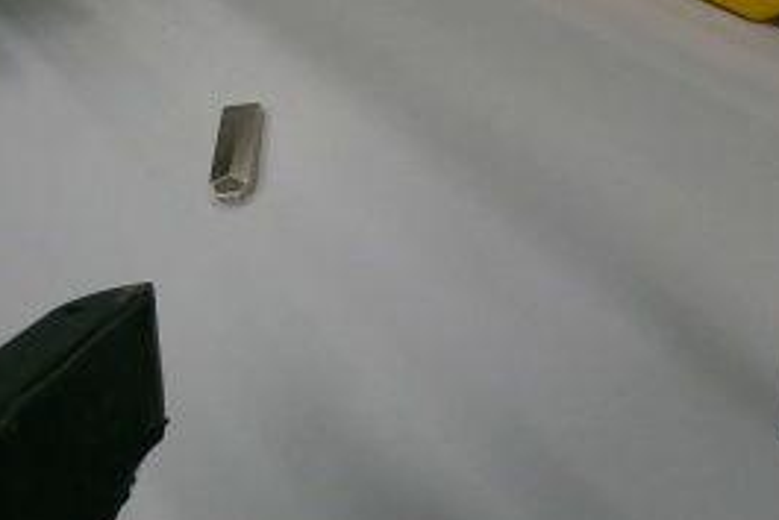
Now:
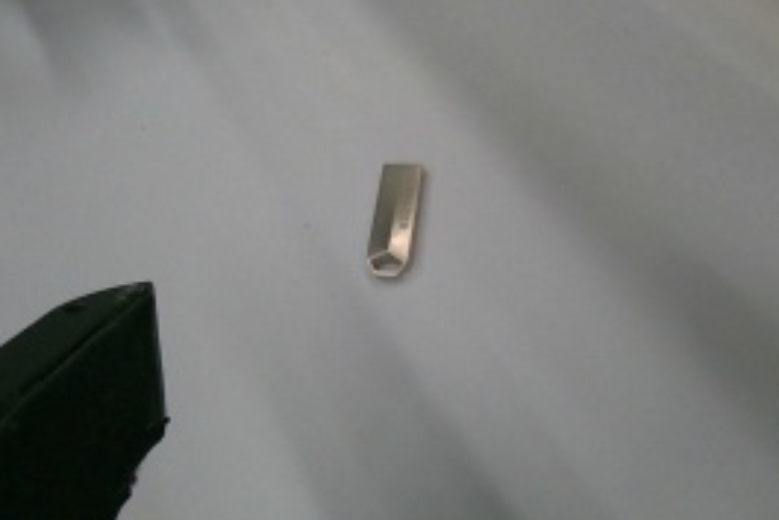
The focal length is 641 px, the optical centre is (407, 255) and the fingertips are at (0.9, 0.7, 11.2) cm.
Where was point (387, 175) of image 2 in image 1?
[227, 116]
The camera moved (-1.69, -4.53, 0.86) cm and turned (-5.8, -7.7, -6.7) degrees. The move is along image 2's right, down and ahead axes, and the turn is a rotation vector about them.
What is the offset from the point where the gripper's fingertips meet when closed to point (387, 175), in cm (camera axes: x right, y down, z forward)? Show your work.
Match in image 1: (227, 116)
Lens distortion: small
Corrected for the turn = (227, 116) rotated by (5.8, 7.7, 6.7) degrees = (334, 36)
Disparity in y = 36 − 175 = -139 px
Pixels from centre = 36 − 255 = -219 px
Depth = (focal length × move down − pixels from centre × move ahead) ÷ disparity = (641 × (-4.53) − (-219) × 0.86) ÷ (-139) = (-2903.73 − (-188.34)) ÷ (-139) = -2715.39 ÷ (-139) = 19.5 cm
Right of the camera = (x − centre x) × depth ÷ focal length = (387 − 407) × 19.5 ÷ 641 = -0.6 cm
Down from the camera = (y − centre y) × depth ÷ focal length = (175 − 255) × 19.5 ÷ 641 = -2.4 cm
Offset = (right, down, depth) − fingertips = (-0.6, -2.4, 19.5) − (0.9, 0.7, 11.2) = (-1.5, -3.1, 8.3) cm
If I closed now, would that point be between the fingertips? no
